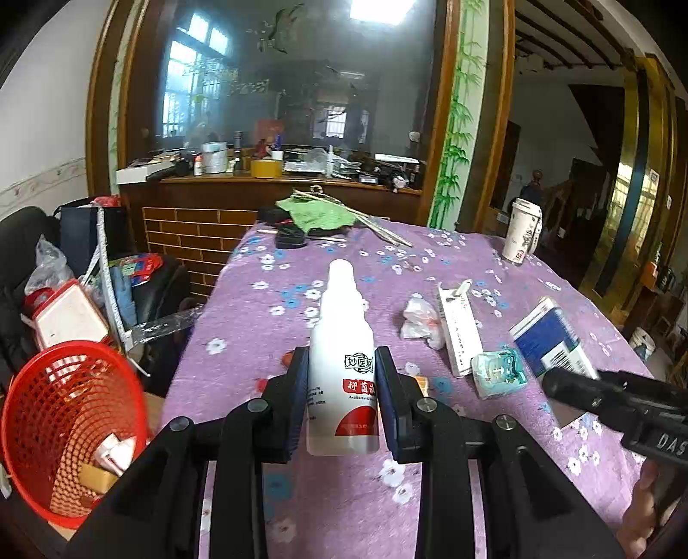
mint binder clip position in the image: no mint binder clip in this image
purple flowered tablecloth position in the image: column 300, row 495
closest to lens, point column 537, row 142 or point column 366, row 465: point column 366, row 465
the green cloth depth estimate: 57.0 cm
d(point column 218, row 314, the paper cup at column 523, row 231): 74.2 cm
depth order point column 235, row 205 vs the white spray bottle - farther: point column 235, row 205
